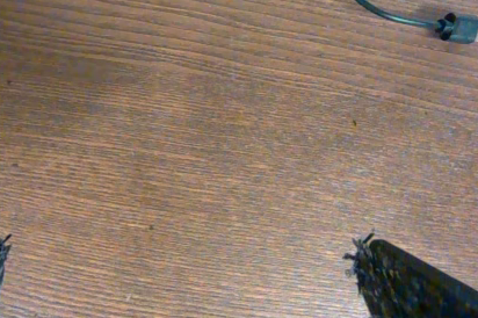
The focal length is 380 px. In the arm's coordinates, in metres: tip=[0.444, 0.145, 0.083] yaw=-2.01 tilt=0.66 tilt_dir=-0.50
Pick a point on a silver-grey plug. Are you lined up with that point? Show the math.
Silver-grey plug: pixel (470, 28)
Going straight down, the gripper lands at: (177, 230)
Gap right in the picture: about 0.161 m
Gap up in the picture: about 0.110 m
Picture right, in the arm's axes = (cos(yaw), sin(yaw)) = (cos(-2.01), sin(-2.01)) = (-0.425, -0.905)
Picture up, in the arm's axes = (-sin(yaw), cos(yaw)) = (0.905, -0.425)
Move = gap right * picture right + gap up * picture up = 0.161 * (-0.425, -0.905) + 0.110 * (0.905, -0.425) = (0.031, -0.192) m
New position = tip + move = (0.444, 0.145) + (0.031, -0.192) = (0.475, -0.047) m
Distance to move = sqrt(0.031^2 + (-0.192)^2) = 0.194 m
Lined up (within 0.02 m)? 0.194 >= 0.02, so no
